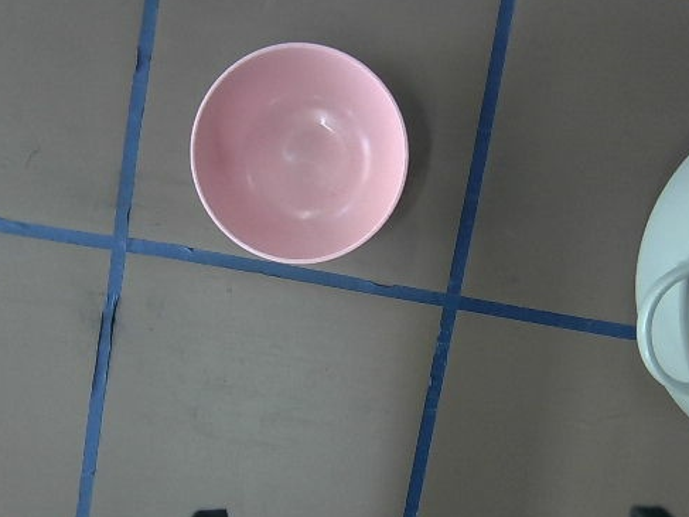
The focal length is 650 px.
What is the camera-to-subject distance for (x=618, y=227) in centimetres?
45.0

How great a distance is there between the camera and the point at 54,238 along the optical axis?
1.581 ft

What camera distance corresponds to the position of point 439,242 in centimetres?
46.1

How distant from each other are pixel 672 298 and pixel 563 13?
0.212 m

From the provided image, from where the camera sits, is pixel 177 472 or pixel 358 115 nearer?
pixel 358 115

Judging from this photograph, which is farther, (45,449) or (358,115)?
(45,449)

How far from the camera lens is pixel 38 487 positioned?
1.625ft

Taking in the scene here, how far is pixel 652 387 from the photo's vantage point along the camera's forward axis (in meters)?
0.455

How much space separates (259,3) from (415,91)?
122mm

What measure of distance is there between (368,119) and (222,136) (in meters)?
0.095

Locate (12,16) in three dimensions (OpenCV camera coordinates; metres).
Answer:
(-0.231, -0.168, 0.474)

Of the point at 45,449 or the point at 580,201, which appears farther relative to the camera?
the point at 45,449

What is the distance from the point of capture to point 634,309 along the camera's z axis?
1.485 ft

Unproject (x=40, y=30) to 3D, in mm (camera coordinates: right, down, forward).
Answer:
(-212, -159, 473)

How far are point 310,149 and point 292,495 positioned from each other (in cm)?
25.2

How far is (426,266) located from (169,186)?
191mm

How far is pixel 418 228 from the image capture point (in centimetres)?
46.1

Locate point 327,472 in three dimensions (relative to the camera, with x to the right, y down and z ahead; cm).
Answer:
(-1.3, 15.7, 47.7)

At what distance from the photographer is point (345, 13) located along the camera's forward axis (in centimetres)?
45.6

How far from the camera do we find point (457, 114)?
45.4 cm

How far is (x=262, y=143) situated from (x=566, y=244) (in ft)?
0.728
